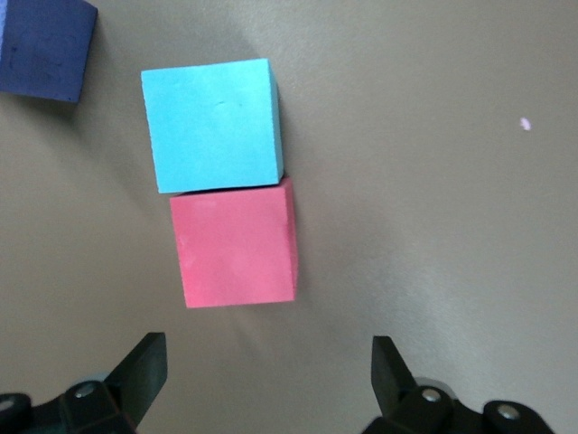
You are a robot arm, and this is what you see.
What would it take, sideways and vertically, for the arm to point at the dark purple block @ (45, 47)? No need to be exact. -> 121 mm to the left, 152 mm up
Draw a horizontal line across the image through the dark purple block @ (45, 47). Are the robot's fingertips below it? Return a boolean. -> true
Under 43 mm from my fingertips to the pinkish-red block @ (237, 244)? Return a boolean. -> false
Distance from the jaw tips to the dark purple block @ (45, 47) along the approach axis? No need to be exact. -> around 34 mm
